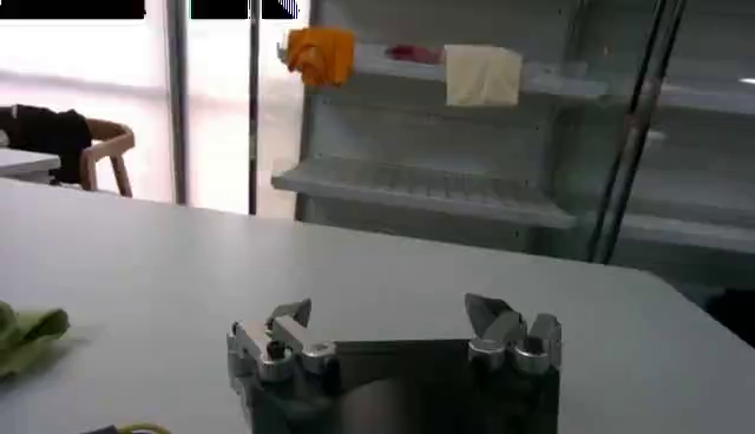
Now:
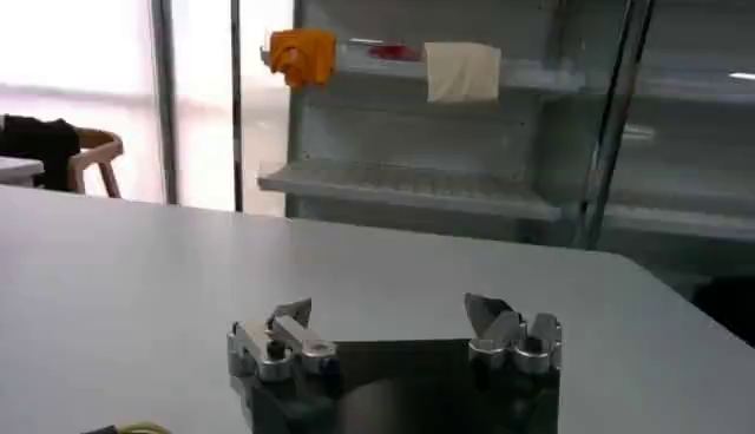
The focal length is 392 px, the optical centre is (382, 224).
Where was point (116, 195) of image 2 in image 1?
[126, 190]
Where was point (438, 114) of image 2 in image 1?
[453, 117]
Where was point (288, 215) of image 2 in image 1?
[298, 216]
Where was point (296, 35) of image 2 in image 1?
[315, 34]
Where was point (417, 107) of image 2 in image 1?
[433, 110]
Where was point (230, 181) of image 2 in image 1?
[240, 177]
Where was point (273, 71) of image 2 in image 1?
[290, 70]
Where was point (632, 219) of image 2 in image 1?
[649, 230]
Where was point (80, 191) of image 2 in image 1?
[91, 185]
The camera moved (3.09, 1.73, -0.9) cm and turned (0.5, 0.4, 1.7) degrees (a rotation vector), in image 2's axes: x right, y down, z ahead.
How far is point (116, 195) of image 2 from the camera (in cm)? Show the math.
Same point in image 1: (126, 190)
Lens distortion: small
With the camera's turn undone = (126, 190) rotated by (-0.5, -0.4, -1.7) degrees = (121, 201)
Shift in y = 201 - 195 = 6 px, too small to triangulate
Estimated depth ≈ 159.5 cm
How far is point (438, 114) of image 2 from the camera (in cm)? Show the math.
Same point in image 1: (453, 117)
Lens distortion: small
With the camera's turn undone = (453, 117) rotated by (-0.5, -0.4, -1.7) degrees = (447, 119)
Shift in x = 447 - 438 = 9 px, too small to triangulate
Estimated depth ≈ 143.1 cm
